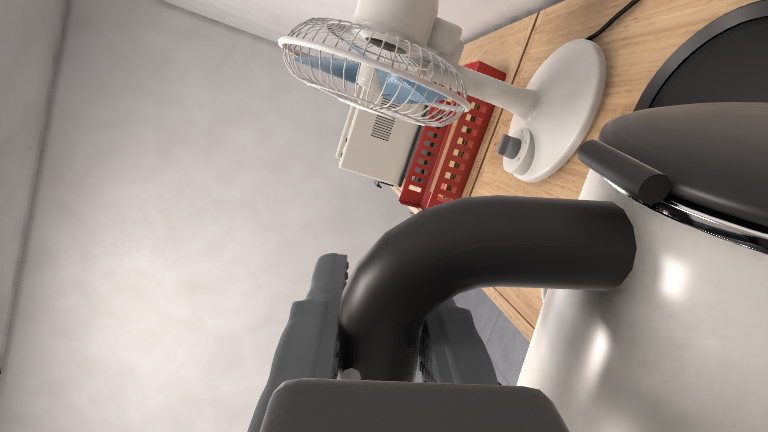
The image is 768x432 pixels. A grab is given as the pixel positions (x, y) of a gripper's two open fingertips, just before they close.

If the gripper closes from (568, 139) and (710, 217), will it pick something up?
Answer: Yes

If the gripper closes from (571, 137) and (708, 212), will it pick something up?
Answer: Yes

